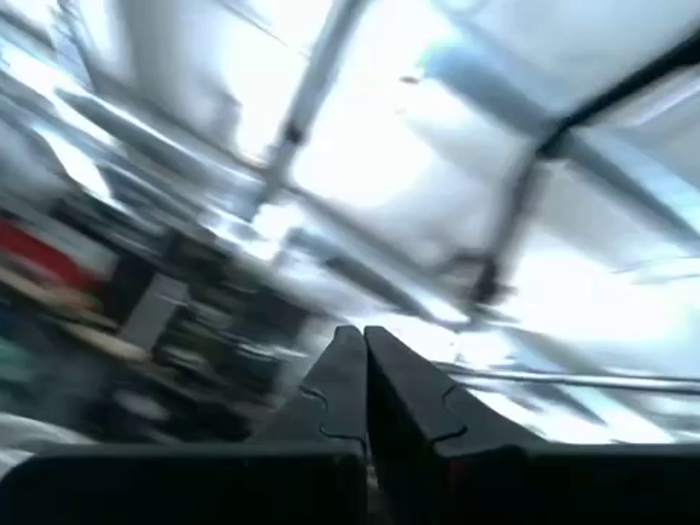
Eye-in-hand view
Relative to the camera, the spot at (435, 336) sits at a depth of 10.6 ft.
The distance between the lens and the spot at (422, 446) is 0.2 ft.
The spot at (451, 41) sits 5.2 ft from the camera.
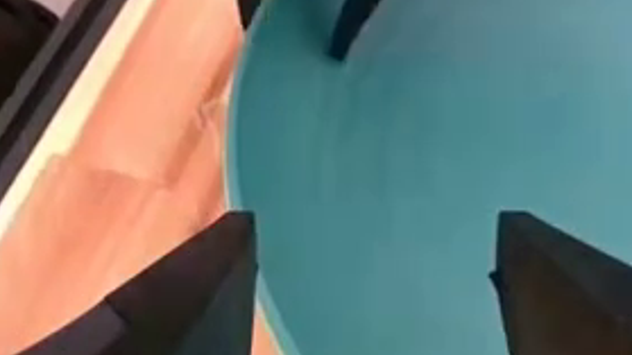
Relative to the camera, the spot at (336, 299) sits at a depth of 0.7 ft.
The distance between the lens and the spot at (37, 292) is 0.8 ft.
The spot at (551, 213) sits 0.8 ft from the camera.
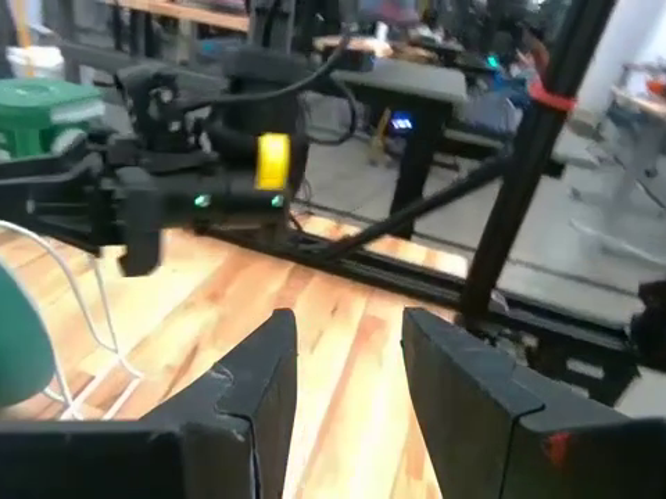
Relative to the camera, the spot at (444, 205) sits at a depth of 2.0 ft.
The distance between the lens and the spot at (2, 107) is 1.8 ft.
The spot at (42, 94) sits 1.9 ft from the camera.
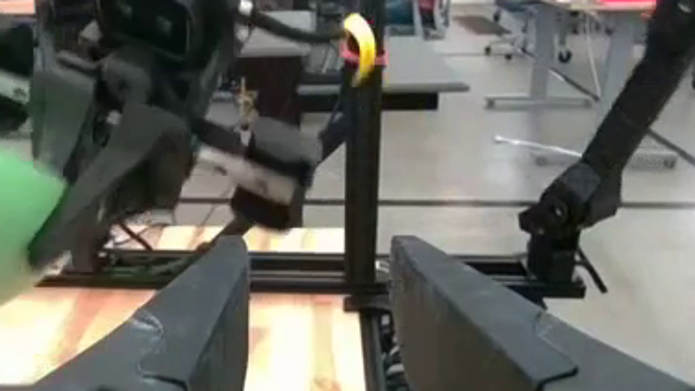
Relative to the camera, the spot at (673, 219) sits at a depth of 9.5 ft.
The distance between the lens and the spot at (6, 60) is 0.9 ft.
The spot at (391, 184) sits 10.0 ft from the camera.
